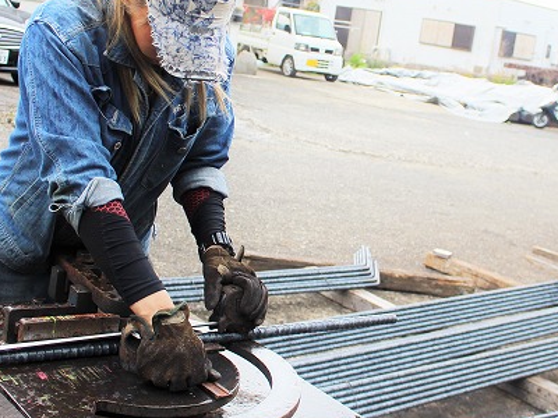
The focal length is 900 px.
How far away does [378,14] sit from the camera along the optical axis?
4042 centimetres

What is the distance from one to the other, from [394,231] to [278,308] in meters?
2.43

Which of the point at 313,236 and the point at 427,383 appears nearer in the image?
the point at 427,383

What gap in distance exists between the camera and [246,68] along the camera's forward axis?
21212 millimetres

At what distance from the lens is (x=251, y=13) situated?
92.4ft

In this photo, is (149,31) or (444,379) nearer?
(149,31)

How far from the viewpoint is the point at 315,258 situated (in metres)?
6.31

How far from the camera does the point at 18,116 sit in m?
2.11

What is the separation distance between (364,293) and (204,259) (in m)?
3.29

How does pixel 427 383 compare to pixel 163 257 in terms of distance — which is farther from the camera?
pixel 163 257

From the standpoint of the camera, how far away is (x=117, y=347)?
196cm

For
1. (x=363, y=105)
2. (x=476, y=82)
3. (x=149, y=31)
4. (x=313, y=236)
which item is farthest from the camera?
(x=476, y=82)

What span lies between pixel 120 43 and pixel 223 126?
0.44 meters

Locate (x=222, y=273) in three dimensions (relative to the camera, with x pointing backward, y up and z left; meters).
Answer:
(-2.13, -0.15, 0.13)

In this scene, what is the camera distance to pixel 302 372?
3.87m

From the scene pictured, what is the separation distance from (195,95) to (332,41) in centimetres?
2172

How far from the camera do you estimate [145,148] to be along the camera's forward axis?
7.27ft

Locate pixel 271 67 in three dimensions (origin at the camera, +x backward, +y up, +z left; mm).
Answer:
(-25587, 4023, 219)

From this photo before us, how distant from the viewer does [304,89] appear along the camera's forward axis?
64.9 ft

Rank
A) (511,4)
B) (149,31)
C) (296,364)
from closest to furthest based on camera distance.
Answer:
(149,31), (296,364), (511,4)

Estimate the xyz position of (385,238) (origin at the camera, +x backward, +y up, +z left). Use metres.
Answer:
(-7.27, -0.24, -0.86)

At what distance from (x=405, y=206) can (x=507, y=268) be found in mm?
1674

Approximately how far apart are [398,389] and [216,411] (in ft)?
7.85
